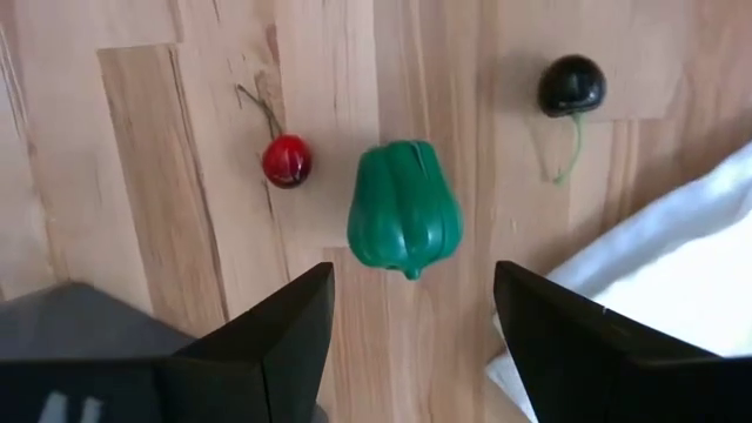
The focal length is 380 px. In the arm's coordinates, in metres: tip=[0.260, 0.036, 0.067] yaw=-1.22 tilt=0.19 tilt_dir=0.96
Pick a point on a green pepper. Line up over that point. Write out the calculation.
Green pepper: at (403, 221)
Where the gripper would land: (421, 243)
Offset right in the image ≈ -0.007 m
Offset up in the image ≈ 0.008 m
Image right, in the arm's axes = (cos(yaw), sin(yaw)) = (cos(-1.22), sin(-1.22)) = (0.344, -0.939)
Image up, in the arm's axes = (-sin(yaw), cos(yaw)) = (0.939, 0.344)
Move = offset right * image right + offset up * image up = -0.007 * (0.344, -0.939) + 0.008 * (0.939, 0.344) = (0.005, 0.009) m
New position = tip + move = (0.260, 0.036) + (0.005, 0.009) = (0.265, 0.045) m
Distance to move = sqrt(0.005^2 + 0.009^2) = 0.010 m
Lined up before the move (within 0.02 m)? 0.010 < 0.02, so yes
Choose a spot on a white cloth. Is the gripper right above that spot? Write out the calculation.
White cloth: at (658, 270)
Where the gripper would land: (421, 243)
Offset right in the image ≈ 0.104 m
Offset up in the image ≈ -0.020 m
Image right, in the arm's axes = (cos(yaw), sin(yaw)) = (cos(-1.22), sin(-1.22)) = (0.344, -0.939)
Image up, in the arm's axes = (-sin(yaw), cos(yaw)) = (0.939, 0.344)
Move = offset right * image right + offset up * image up = 0.104 * (0.344, -0.939) + (-0.020) * (0.939, 0.344) = (0.017, -0.105) m
New position = tip + move = (0.260, 0.036) + (0.017, -0.105) = (0.277, -0.069) m
Distance to move = sqrt(0.017^2 + (-0.105)^2) = 0.106 m
Lined up (within 0.02 m)? 0.106 >= 0.02, so no
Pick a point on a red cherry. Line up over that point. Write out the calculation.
Red cherry: at (286, 161)
Where the gripper would land: (421, 243)
Offset right in the image ≈ -0.059 m
Offset up in the image ≈ 0.027 m
Image right, in the arm's axes = (cos(yaw), sin(yaw)) = (cos(-1.22), sin(-1.22)) = (0.344, -0.939)
Image up, in the arm's axes = (-sin(yaw), cos(yaw)) = (0.939, 0.344)
Move = offset right * image right + offset up * image up = -0.059 * (0.344, -0.939) + 0.027 * (0.939, 0.344) = (0.005, 0.065) m
New position = tip + move = (0.260, 0.036) + (0.005, 0.065) = (0.265, 0.101) m
Distance to move = sqrt(0.005^2 + 0.065^2) = 0.065 m
Lined up before the move (within 0.02 m)? 0.065 >= 0.02, so no
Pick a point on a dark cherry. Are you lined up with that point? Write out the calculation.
Dark cherry: at (571, 86)
Where the gripper would land: (421, 243)
Offset right in the image ≈ 0.058 m
Offset up in the image ≈ 0.057 m
Image right, in the arm's axes = (cos(yaw), sin(yaw)) = (cos(-1.22), sin(-1.22)) = (0.344, -0.939)
Image up, in the arm's axes = (-sin(yaw), cos(yaw)) = (0.939, 0.344)
Move = offset right * image right + offset up * image up = 0.058 * (0.344, -0.939) + 0.057 * (0.939, 0.344) = (0.073, -0.035) m
New position = tip + move = (0.260, 0.036) + (0.073, -0.035) = (0.333, 0.001) m
Distance to move = sqrt(0.073^2 + (-0.035)^2) = 0.081 m
Lined up (within 0.02 m)? 0.081 >= 0.02, so no
